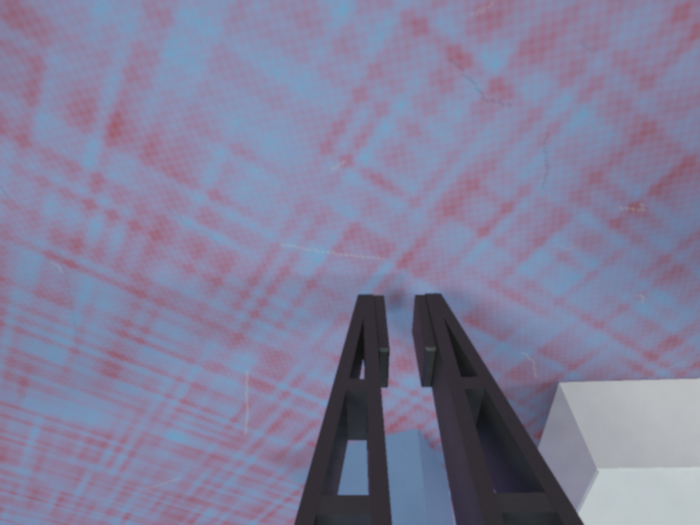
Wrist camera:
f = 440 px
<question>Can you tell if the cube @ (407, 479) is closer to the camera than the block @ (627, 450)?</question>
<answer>No.</answer>
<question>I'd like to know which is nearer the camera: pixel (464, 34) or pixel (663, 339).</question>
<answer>Pixel (464, 34).</answer>
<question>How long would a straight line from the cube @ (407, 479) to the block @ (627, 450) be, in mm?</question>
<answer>Approx. 59 mm.</answer>
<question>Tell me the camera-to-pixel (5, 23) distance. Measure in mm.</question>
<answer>Approx. 76 mm.</answer>
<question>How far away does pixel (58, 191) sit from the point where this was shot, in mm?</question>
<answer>Approx. 95 mm.</answer>
